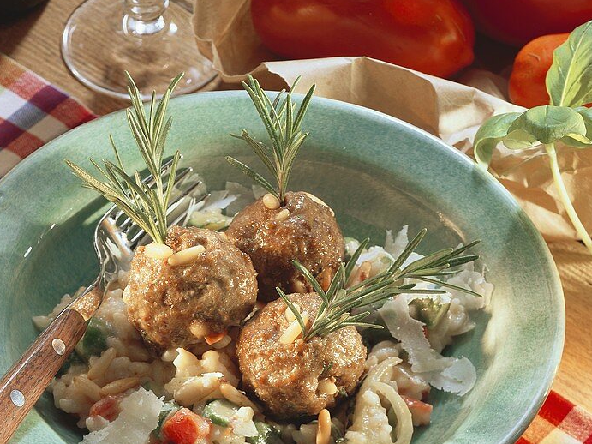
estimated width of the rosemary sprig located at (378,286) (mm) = 30
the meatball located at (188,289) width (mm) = 49
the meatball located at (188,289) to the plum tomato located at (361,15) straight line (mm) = 207
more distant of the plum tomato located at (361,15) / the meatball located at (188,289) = plum tomato
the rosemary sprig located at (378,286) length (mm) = 69
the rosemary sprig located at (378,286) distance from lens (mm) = 551
